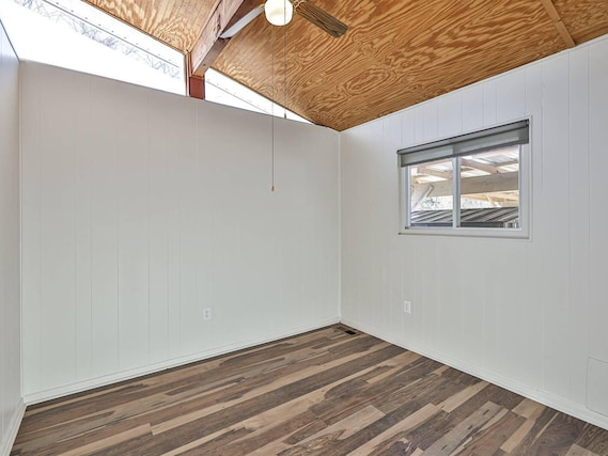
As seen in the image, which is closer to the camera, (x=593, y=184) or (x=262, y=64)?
(x=593, y=184)

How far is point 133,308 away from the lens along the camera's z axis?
2.62m

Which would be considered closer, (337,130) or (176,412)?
(176,412)

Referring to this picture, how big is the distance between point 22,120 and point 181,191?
3.67ft

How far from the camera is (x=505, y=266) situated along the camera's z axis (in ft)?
7.55

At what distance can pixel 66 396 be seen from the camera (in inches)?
92.7

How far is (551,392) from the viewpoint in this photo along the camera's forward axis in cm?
205

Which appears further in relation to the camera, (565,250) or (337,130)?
(337,130)

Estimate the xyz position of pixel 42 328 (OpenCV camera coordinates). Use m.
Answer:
(-1.88, 0.72, 2.31)

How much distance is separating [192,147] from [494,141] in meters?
2.57

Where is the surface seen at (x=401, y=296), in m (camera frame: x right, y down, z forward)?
(1.01, 0.71, 3.12)

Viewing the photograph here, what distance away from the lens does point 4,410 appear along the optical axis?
1815 mm

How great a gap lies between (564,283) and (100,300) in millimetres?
3411

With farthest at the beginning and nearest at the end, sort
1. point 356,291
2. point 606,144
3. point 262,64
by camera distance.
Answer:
1. point 356,291
2. point 262,64
3. point 606,144

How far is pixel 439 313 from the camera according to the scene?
2.77 metres

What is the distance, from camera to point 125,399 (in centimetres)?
229

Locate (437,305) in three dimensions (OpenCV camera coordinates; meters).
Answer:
(1.25, 0.72, 2.79)

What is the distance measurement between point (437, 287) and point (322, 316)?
1.48 meters

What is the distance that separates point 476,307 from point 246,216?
7.46 feet

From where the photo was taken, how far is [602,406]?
1819 millimetres

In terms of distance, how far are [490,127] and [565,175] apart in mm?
653

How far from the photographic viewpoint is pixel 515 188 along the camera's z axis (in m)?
2.30

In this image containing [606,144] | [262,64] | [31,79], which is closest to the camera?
[606,144]
